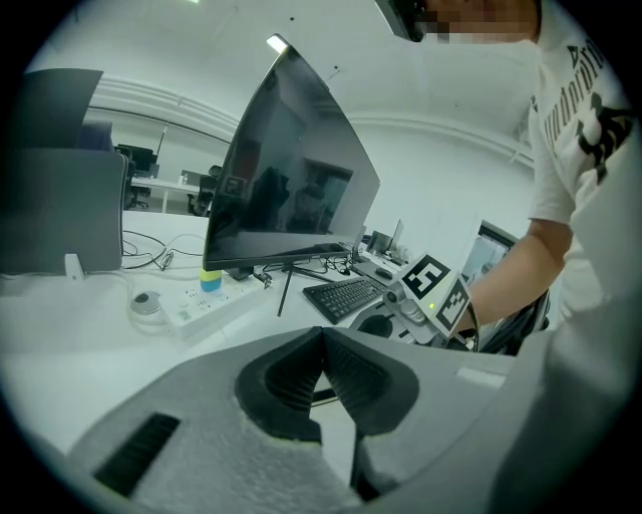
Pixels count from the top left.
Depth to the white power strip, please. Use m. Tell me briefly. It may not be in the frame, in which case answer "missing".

I'd say 0.23 m.

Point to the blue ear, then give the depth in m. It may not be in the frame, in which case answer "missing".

missing

